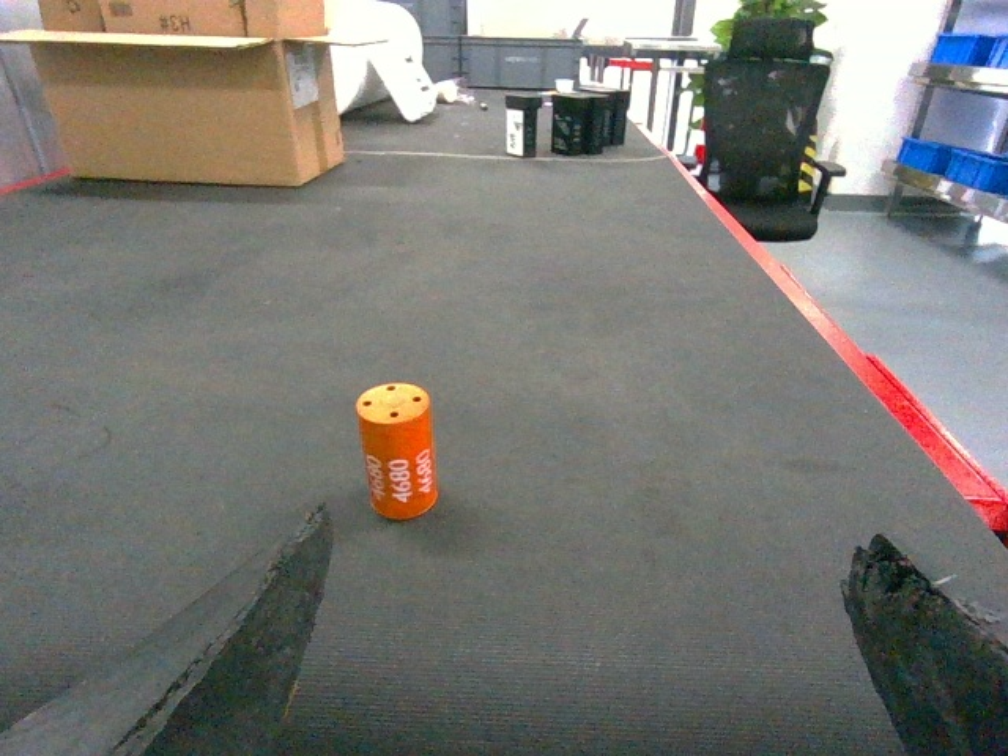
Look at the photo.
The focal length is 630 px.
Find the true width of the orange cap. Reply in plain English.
About 4.3 centimetres, judging by the image.
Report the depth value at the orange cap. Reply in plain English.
Roughly 38.7 centimetres from the viewpoint.
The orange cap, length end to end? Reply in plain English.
Around 9.1 centimetres long.
